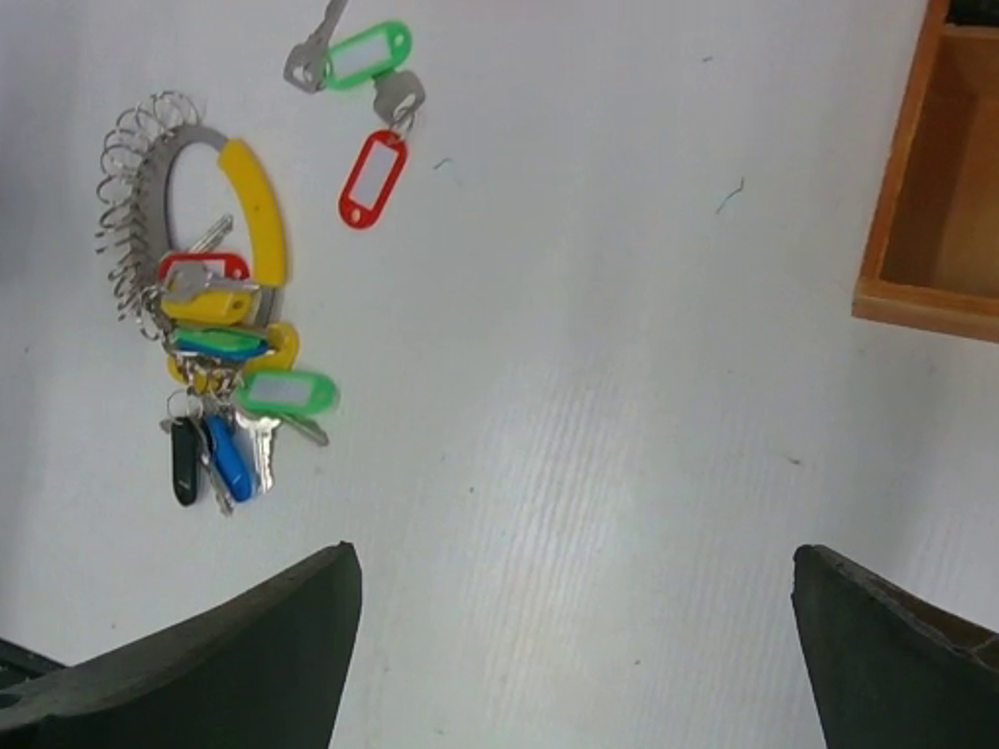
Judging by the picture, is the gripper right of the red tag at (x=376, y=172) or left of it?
Right.

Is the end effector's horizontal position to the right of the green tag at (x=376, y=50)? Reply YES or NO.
YES.

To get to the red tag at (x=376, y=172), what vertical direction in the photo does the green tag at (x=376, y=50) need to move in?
Down.

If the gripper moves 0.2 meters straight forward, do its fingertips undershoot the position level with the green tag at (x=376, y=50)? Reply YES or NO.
YES.

